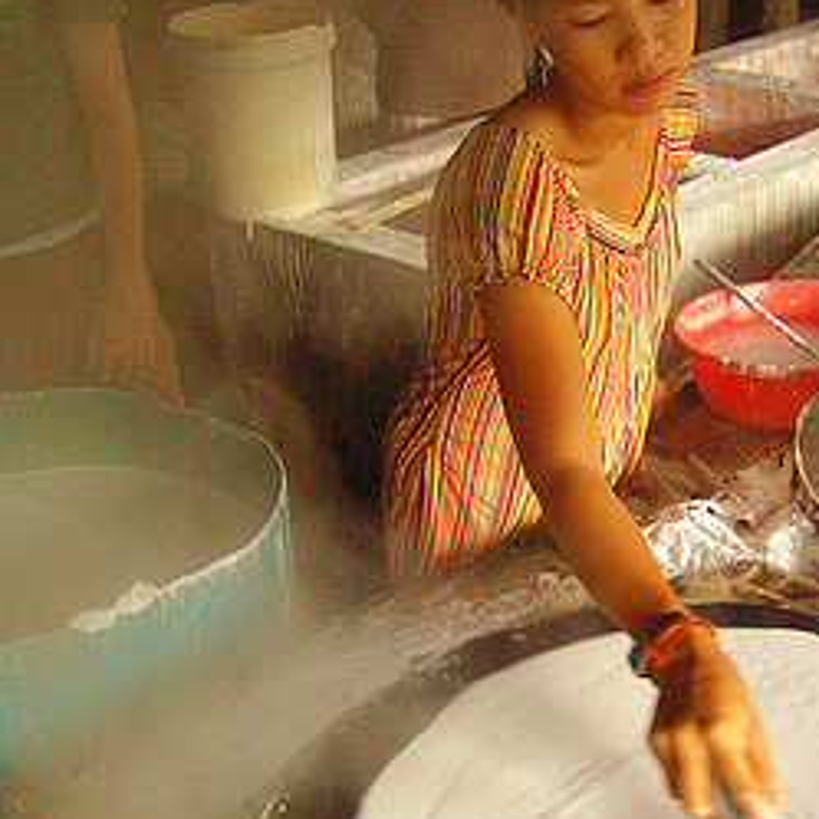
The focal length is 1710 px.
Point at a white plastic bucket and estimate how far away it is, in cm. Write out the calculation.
Pixel: (261, 106)
Edges: (245, 4), (277, 218)
Apparent size = sqrt((277 - 245)^2 + (218 - 4)^2) = 216 px
True size ≈ 33.4 cm
Distance = focal length * true size / apparent size = 1710 * 33.4 / 216 = 264.4 cm
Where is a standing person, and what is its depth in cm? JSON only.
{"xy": [573, 274], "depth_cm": 168.4}
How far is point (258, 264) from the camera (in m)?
2.748
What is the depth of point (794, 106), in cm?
341.9
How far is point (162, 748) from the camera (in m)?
1.580
